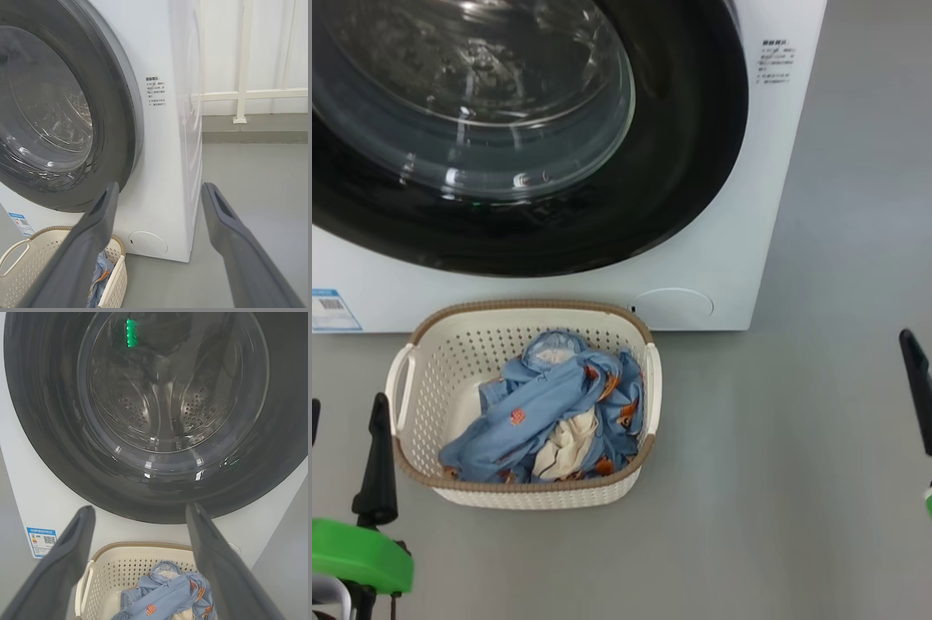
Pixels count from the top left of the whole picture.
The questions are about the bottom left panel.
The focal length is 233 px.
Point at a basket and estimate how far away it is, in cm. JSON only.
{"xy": [124, 572], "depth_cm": 53.4}
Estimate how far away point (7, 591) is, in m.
0.519
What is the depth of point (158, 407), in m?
0.409
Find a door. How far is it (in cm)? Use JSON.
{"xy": [292, 423], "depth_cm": 34.2}
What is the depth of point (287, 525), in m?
0.791
